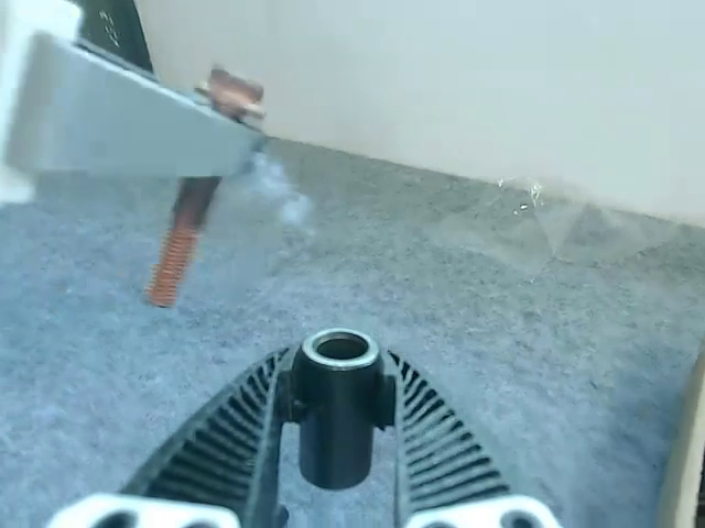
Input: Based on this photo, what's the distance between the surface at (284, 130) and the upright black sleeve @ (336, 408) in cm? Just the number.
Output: 57.8
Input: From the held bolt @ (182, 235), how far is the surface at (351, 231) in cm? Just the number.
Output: 30.5
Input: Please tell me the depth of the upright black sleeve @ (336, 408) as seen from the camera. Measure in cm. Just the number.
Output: 10.9
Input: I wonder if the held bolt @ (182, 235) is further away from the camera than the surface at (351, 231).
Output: No
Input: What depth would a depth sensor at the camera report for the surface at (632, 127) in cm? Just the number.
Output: 40.9
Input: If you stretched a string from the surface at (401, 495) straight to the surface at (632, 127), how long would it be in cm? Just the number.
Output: 42.1
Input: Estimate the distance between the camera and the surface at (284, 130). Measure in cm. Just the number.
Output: 64.1
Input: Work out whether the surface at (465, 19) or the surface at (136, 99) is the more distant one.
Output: surface at (465, 19)
